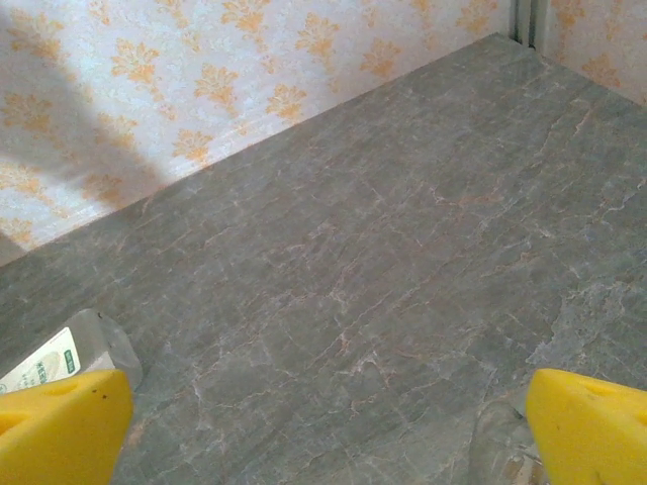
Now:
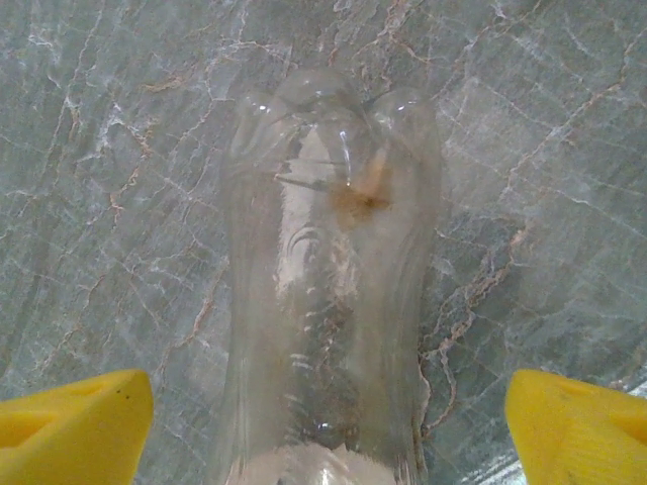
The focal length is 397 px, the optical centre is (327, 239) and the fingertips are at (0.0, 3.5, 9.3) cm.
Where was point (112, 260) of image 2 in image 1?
[338, 443]
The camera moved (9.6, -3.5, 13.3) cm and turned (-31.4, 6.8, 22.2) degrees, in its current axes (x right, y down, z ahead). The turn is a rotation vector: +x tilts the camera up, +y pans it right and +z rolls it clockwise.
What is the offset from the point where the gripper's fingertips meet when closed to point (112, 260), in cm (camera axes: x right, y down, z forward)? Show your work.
Match in image 1: (338, 443)
Lens distortion: small
Corrected for the turn = (338, 443) rotated by (31.4, -6.8, -22.2) degrees = (321, 206)
Disparity in x = 321 - 112 = 209 px
Pixels from centre = 321 - 327 = -6 px
Depth = (focal length * move right - pixels from centre * move ahead) / disparity = (397 * 9.6 - (-6) * 13.3) / 209 = (3811.2 - (-79.8)) / 209 = 3891 / 209 = 18.6 cm
Right of the camera = (x - centre x) * depth / focal length = (112 - 327) * 18.6 / 397 = -10.1 cm
Down from the camera = (y - centre y) * depth / focal length = (260 - 239) * 18.6 / 397 = 1.0 cm
Offset = (right, down, depth) - fingertips = (-10.1, 1.0, 18.6) - (0.0, 3.5, 9.3) = (-10.1, -2.5, 9.3) cm
Between the fingers? no
